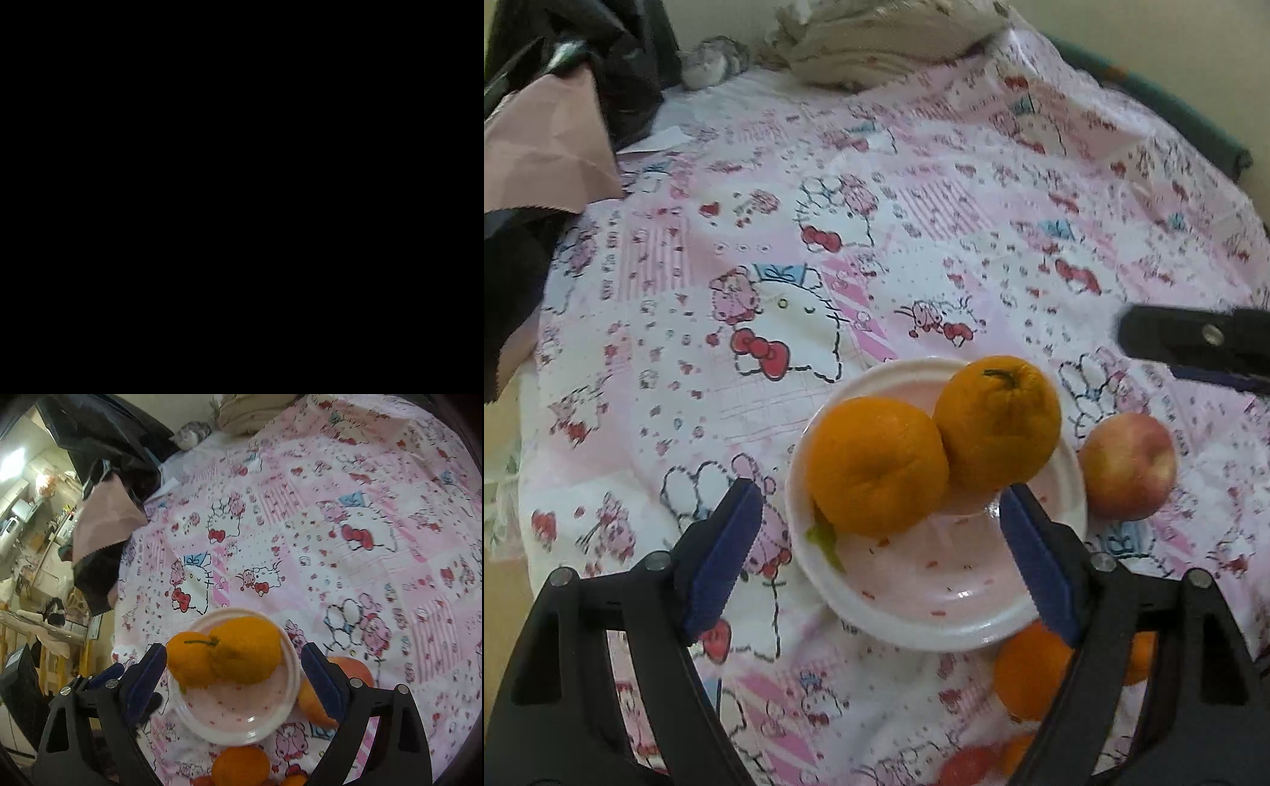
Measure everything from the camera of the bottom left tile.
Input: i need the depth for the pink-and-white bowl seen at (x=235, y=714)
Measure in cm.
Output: About 22.6 centimeters from the camera.
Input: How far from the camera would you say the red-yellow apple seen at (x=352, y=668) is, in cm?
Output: 14.1 centimeters.
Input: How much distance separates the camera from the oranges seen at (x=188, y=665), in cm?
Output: Looks like 21.3 centimeters.
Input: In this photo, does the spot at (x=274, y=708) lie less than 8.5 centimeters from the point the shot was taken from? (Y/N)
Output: N
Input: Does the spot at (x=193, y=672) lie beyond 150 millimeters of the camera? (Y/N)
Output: Y
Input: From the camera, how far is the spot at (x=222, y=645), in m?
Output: It's roughly 0.174 meters from the lens.
